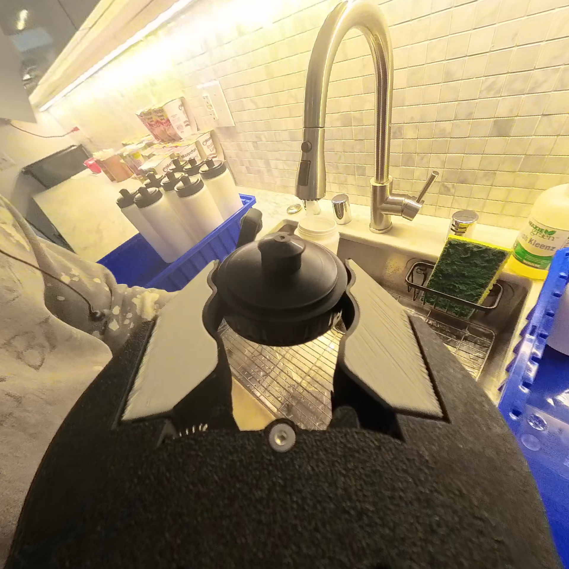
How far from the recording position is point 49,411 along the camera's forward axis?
213 millimetres

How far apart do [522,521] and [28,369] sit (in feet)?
1.078

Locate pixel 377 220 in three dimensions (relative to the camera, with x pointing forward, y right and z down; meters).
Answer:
(0.549, 0.213, -0.147)

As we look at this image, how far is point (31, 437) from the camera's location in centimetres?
19.6

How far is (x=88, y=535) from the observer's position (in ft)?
0.128

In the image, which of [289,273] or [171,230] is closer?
[289,273]

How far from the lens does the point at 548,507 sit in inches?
9.45

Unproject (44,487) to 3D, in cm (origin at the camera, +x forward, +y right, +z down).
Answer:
(4.7, -4.8, 4.0)

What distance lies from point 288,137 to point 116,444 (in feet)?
2.463

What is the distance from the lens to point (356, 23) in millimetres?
283

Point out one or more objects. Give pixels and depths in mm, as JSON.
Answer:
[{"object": "black cap", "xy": [280, 286], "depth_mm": 108}, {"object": "steel sink", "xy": [508, 311], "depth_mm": 454}, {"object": "faucet", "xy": [383, 108], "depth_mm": 396}]

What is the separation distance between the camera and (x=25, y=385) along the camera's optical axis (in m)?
0.207

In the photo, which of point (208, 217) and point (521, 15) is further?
point (208, 217)

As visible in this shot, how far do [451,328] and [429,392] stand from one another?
1.922ft

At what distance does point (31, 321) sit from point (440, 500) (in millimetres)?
347

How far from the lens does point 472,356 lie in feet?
1.619

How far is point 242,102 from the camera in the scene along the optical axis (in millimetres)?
676

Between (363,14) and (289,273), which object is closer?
(289,273)
